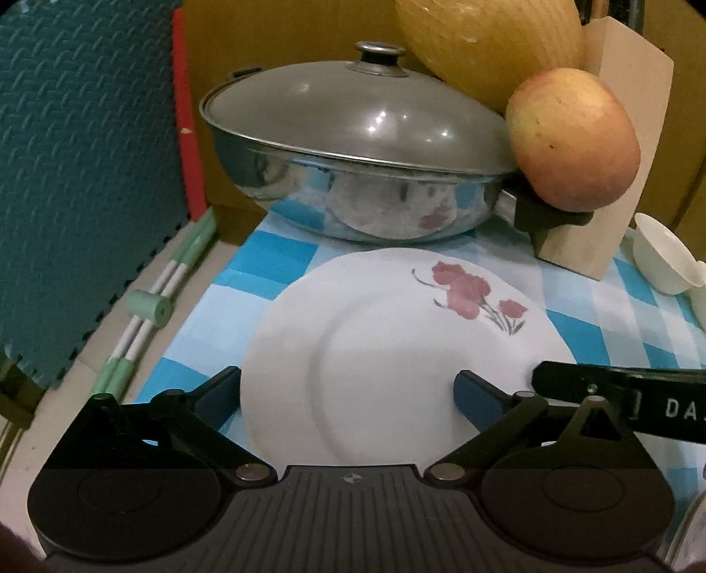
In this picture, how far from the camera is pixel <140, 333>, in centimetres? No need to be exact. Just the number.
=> 47
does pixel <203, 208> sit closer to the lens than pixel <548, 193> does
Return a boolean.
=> False
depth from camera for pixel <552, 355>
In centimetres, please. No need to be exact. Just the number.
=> 16
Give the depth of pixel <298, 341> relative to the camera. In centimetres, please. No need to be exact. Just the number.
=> 15
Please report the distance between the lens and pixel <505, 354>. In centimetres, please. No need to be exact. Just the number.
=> 17
